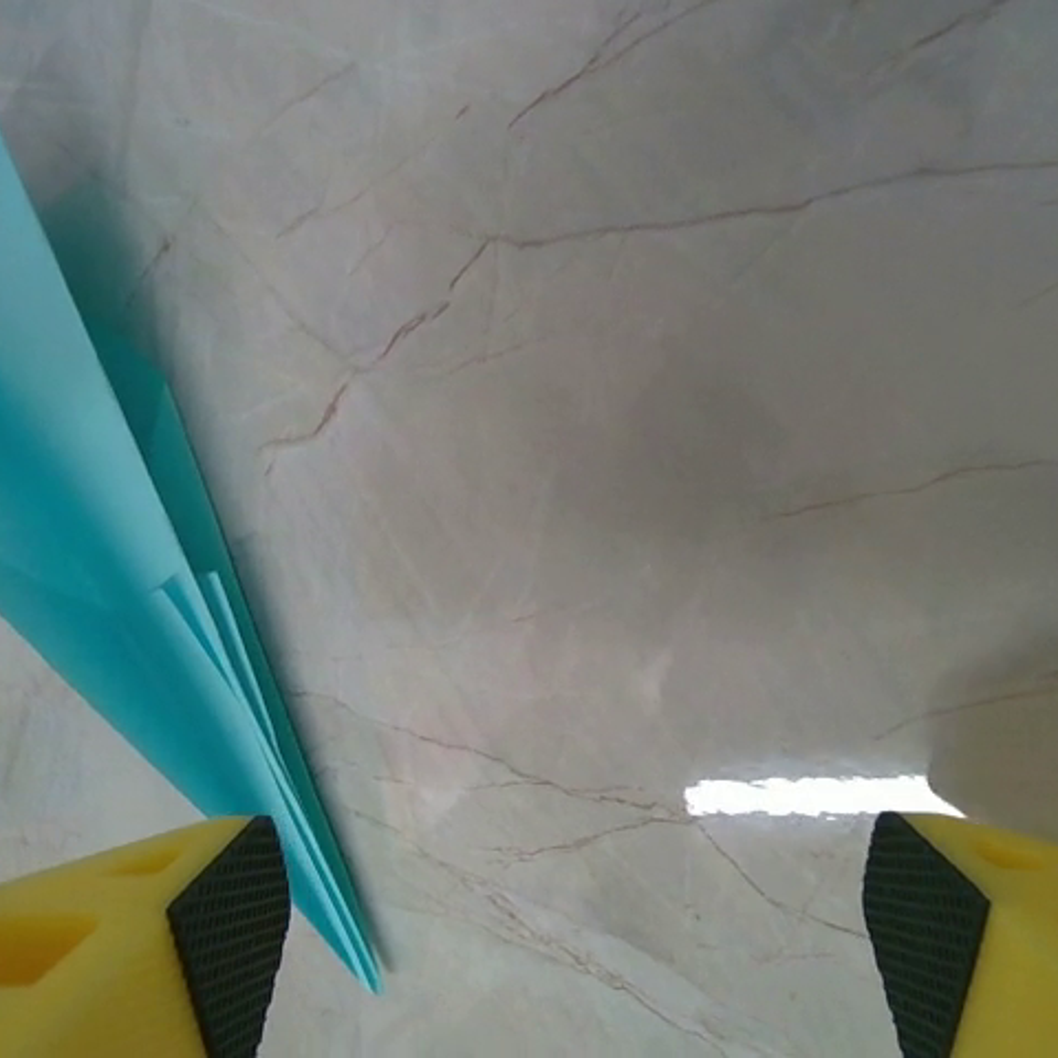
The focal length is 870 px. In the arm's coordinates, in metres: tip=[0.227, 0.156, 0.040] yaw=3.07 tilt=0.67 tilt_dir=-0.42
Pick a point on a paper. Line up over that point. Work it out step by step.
Paper: pixel (38, 457)
Spot straight below the gripper: (715, 740)
Gap right in the image ≈ -0.147 m
Gap up in the image ≈ 0.031 m
Image right, in the arm's axes = (cos(yaw), sin(yaw)) = (cos(3.07), sin(3.07)) = (-0.997, 0.072)
Image up, in the arm's axes = (-sin(yaw), cos(yaw)) = (-0.072, -0.997)
Move = gap right × image right + gap up × image up = -0.147 × (-0.997, 0.072) + 0.031 × (-0.072, -0.997) = (0.144, -0.041) m
Goal = tip + move = (0.227, 0.156) + (0.144, -0.041) = (0.371, 0.115) m
Length of the move = √(0.144² + (-0.041)²) = 0.150 m
Lined up before moving (within 0.02 m)? 0.150 ≥ 0.02, so no
